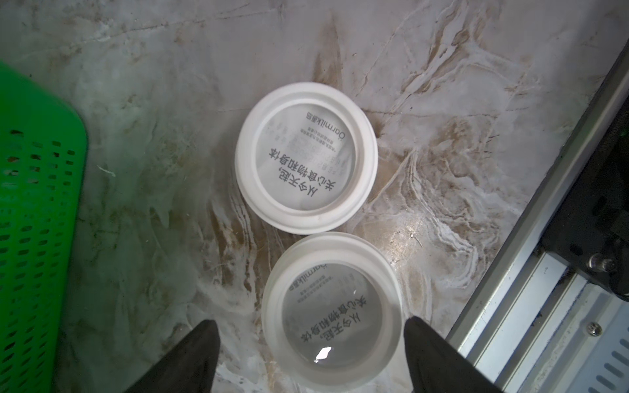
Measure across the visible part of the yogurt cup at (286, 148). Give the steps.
True size ≈ 6.6 cm
Edge pixels: (242, 126), (370, 190)
Apparent size = √((370 − 242)² + (190 − 126)²) = 143 px
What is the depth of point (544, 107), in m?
0.176
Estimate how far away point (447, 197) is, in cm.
17.8
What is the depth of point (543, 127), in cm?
17.6
